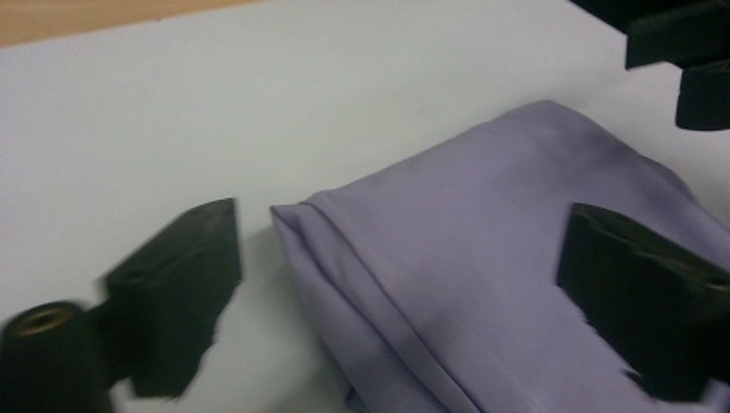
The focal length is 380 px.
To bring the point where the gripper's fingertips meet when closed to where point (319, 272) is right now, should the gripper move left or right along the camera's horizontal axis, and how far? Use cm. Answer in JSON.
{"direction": "left", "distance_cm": 2.6}

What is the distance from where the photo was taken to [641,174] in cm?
21.3

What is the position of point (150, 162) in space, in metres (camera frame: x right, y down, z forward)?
(-0.101, -0.021, 0.176)

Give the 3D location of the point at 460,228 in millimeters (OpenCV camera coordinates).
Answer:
(44, 10, 172)

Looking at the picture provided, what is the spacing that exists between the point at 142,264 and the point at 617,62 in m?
0.424

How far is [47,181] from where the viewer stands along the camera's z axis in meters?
0.159

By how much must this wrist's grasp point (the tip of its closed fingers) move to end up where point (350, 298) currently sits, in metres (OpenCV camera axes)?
(-0.015, 0.025, 0.020)

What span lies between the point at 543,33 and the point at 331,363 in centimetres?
35.8

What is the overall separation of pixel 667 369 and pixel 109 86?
0.814 feet

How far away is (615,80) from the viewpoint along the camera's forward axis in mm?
328

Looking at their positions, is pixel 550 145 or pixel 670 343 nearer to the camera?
pixel 670 343

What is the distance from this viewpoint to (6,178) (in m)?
0.156

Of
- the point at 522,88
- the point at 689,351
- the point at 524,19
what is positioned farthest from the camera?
the point at 524,19

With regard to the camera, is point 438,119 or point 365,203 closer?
point 365,203

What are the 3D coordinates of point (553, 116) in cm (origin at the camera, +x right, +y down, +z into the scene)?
(11.6, -5.6, 22.9)

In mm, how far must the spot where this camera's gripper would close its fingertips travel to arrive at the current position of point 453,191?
79

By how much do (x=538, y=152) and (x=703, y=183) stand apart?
151 mm

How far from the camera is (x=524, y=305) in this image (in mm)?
159

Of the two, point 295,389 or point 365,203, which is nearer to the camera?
point 295,389

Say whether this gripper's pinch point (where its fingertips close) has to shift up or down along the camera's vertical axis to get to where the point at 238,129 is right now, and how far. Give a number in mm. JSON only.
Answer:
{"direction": "up", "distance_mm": 49}

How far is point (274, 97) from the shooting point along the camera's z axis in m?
0.221

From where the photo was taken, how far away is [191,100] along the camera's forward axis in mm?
205

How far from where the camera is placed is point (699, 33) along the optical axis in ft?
0.603

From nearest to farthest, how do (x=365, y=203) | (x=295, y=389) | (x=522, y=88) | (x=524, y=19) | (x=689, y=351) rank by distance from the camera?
(x=689, y=351) < (x=295, y=389) < (x=365, y=203) < (x=522, y=88) < (x=524, y=19)

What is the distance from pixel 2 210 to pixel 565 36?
0.433 m

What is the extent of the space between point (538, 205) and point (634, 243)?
0.425 feet

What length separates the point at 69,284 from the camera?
13.7cm
